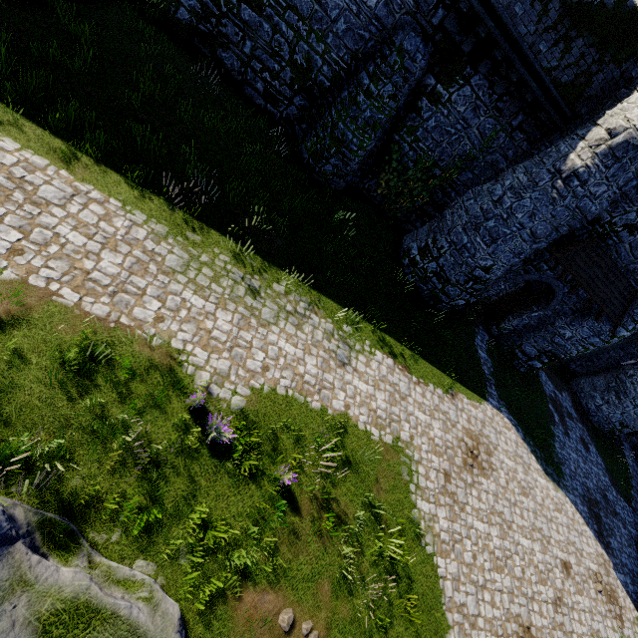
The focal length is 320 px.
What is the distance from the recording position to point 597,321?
49.0 ft

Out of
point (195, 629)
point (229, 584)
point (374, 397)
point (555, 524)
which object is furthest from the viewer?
point (555, 524)

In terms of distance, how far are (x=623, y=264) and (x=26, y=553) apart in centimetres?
2021

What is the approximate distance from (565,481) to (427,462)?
1131 centimetres

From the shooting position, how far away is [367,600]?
23.8ft

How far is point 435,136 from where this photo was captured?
1389cm

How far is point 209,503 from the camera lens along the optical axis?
244 inches

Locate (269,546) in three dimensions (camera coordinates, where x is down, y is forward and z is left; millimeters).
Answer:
(4647, 6508, 1007)

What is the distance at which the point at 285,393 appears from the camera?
27.3 feet

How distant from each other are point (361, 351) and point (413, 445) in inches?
135

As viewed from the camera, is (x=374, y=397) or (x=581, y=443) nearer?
(x=374, y=397)

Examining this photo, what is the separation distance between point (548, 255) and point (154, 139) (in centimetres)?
1583

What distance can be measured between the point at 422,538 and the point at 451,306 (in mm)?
10568

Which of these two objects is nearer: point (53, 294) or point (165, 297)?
point (53, 294)

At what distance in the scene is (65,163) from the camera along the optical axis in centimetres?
754

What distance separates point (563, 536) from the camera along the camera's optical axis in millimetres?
13422

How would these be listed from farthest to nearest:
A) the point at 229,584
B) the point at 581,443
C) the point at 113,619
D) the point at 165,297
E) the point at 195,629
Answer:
the point at 581,443 → the point at 165,297 → the point at 229,584 → the point at 195,629 → the point at 113,619

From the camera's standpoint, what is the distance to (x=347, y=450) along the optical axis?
866cm

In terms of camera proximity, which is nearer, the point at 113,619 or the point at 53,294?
the point at 113,619

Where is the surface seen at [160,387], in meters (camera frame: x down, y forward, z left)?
(1.41, 6.57, 3.26)

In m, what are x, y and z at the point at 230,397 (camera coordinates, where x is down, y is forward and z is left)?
(1.81, 7.37, 2.04)

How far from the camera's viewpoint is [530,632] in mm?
9906

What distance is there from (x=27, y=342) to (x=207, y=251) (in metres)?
4.45
